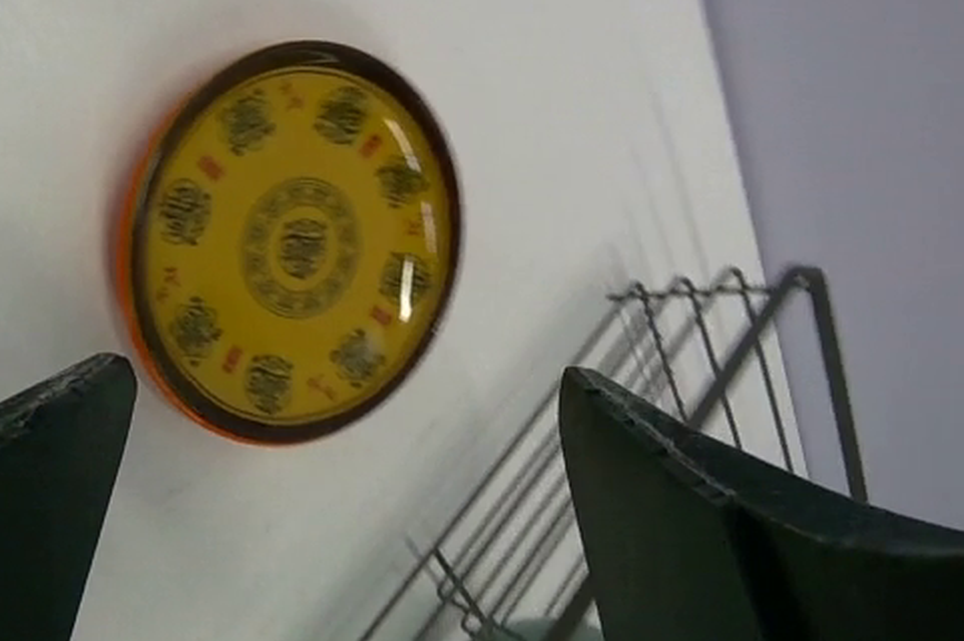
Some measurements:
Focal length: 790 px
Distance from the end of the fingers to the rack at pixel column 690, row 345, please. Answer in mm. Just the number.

436

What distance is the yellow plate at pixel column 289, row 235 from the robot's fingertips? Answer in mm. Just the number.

159

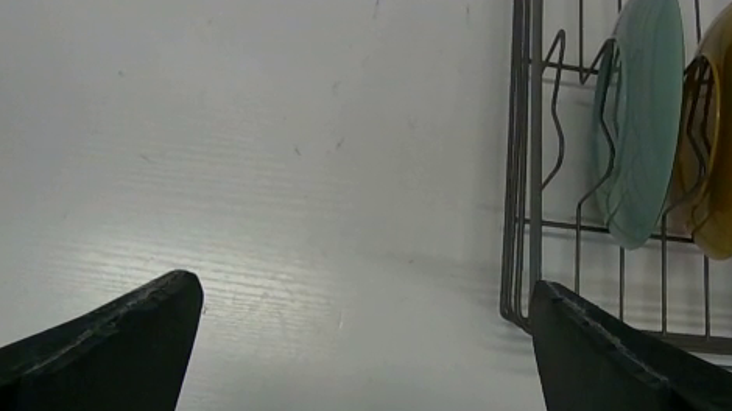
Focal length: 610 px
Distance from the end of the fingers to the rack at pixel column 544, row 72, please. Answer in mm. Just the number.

319

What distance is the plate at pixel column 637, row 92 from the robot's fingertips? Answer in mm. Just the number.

210

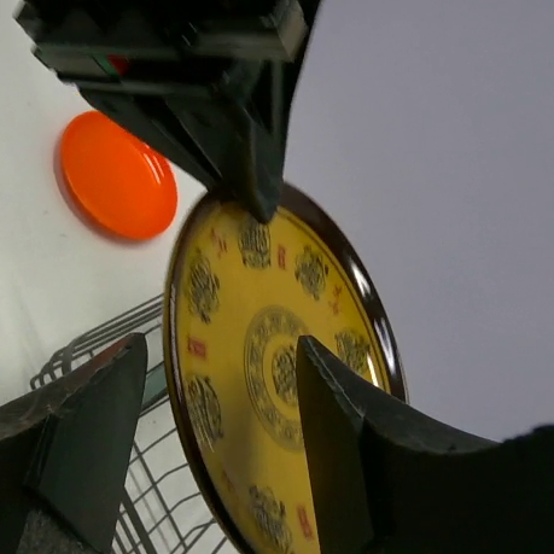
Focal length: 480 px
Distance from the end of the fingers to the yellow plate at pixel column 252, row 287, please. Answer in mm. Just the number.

37

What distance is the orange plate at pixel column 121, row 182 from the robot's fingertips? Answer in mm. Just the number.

418

